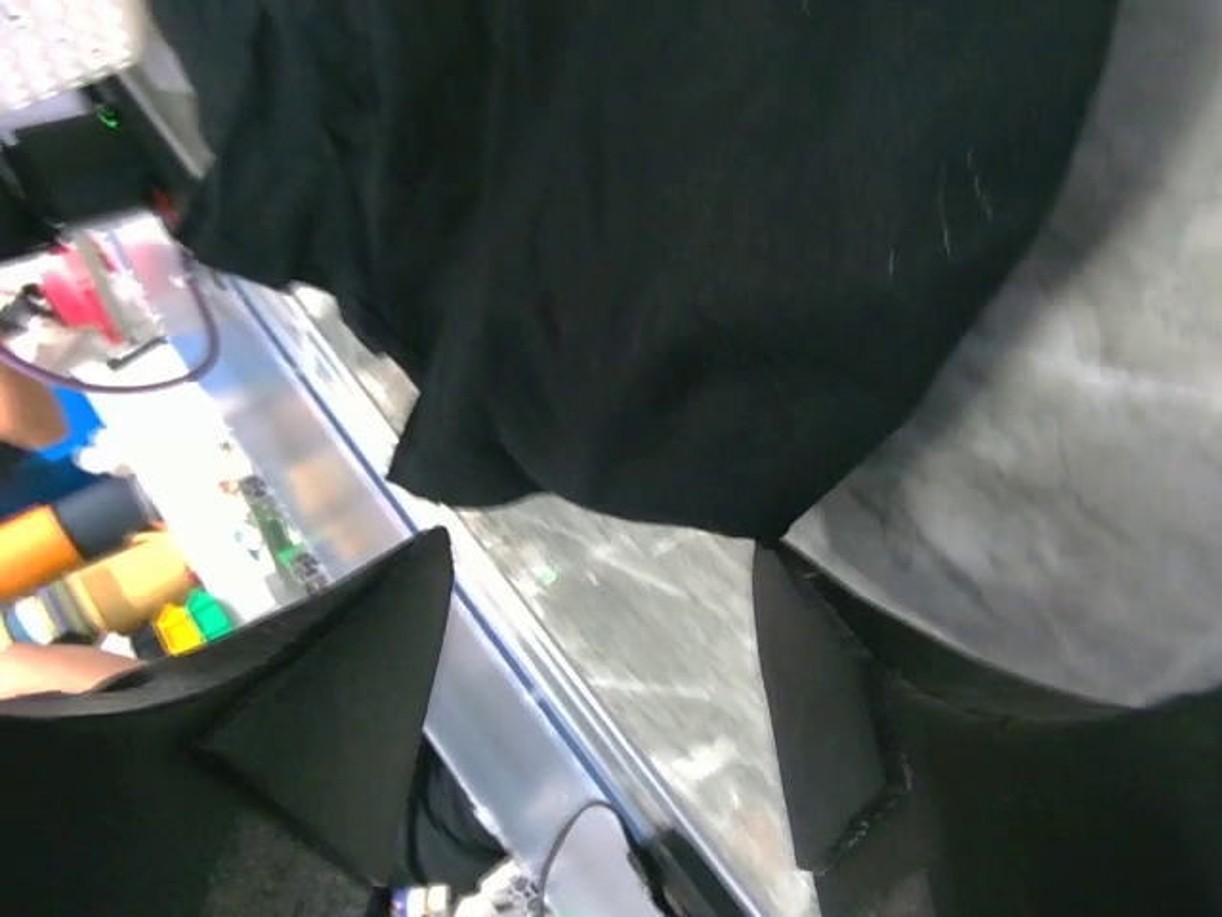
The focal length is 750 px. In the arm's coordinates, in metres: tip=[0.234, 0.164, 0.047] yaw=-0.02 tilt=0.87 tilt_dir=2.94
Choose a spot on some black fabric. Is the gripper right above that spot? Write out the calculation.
Black fabric: pixel (669, 249)
Spot straight below the gripper: (636, 524)
Offset right in the image ≈ -0.002 m
Offset up in the image ≈ 0.058 m
Image right, in the arm's axes = (cos(yaw), sin(yaw)) = (cos(-0.02), sin(-0.02)) = (1.000, -0.020)
Image up, in the arm's axes = (-sin(yaw), cos(yaw)) = (0.020, 1.000)
Move = offset right · image right + offset up · image up = -0.002 · (1.000, -0.020) + 0.058 · (0.020, 1.000) = (-0.001, 0.058) m
Target = tip + move = (0.234, 0.164) + (-0.001, 0.058) = (0.233, 0.222) m
Length of the move = √((-0.001)² + 0.058²) = 0.058 m
Lined up (within 0.02 m)? 0.058 ≥ 0.02, so no
